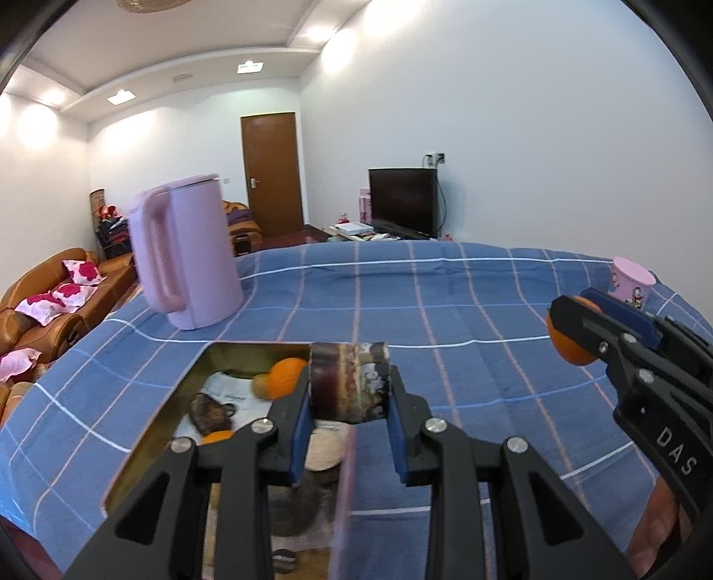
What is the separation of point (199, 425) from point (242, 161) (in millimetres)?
4273

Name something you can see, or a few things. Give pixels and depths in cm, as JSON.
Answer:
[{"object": "dark roll", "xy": [350, 382], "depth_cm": 9.6}, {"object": "box", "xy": [187, 383], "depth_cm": 20.1}]

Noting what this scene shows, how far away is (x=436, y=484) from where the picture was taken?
0.059m

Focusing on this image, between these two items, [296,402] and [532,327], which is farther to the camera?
[532,327]

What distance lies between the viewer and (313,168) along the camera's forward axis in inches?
141.05

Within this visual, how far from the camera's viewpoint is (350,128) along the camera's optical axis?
7.793 feet

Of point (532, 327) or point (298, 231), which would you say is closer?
point (532, 327)

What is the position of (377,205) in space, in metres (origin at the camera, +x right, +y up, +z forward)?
(0.230, 0.784, 2.051)

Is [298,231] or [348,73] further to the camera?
[298,231]

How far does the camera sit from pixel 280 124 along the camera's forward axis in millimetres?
3489

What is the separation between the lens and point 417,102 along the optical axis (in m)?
1.471

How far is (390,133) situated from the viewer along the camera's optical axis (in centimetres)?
185.8

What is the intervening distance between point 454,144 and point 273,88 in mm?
3544

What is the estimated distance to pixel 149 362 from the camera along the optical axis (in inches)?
11.01

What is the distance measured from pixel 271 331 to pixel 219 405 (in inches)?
5.68

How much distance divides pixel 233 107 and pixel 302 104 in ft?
3.544

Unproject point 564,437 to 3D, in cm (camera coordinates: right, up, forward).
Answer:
(18.2, -11.2, 15.5)

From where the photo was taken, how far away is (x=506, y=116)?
0.961 m
